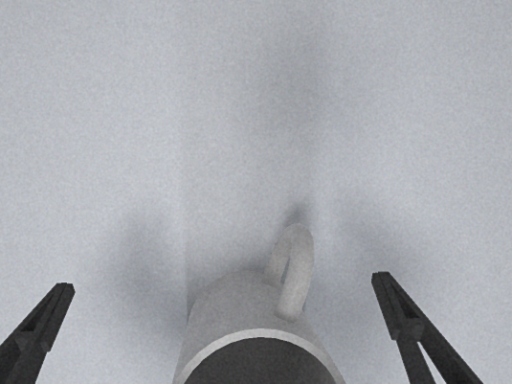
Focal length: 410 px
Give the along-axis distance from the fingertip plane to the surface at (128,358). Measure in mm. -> About 50mm
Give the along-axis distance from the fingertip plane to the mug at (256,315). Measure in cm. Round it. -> About 1cm
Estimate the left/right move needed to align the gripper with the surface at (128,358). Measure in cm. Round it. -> Left: 6cm
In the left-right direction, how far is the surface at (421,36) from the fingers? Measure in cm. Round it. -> Right: 12cm
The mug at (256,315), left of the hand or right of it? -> Right
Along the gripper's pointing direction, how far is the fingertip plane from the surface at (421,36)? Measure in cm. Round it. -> About 17cm
